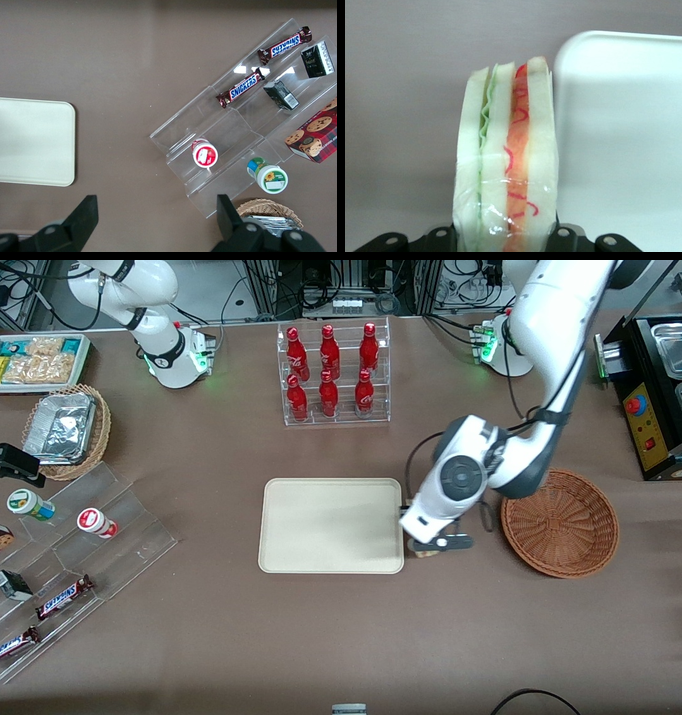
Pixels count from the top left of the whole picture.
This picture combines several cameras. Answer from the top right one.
I want to know how far the surface at 534,119 is from the camera. Say it as you would aloud. Answer: one hundred thirty-five millimetres
depth from camera for the sandwich seen at 506,176
Say it as you would aloud. Answer: one hundred twenty-one millimetres
How far back from the lens is the surface at 410,65? Say it as you would aloud. Answer: two hundred sixty-four millimetres
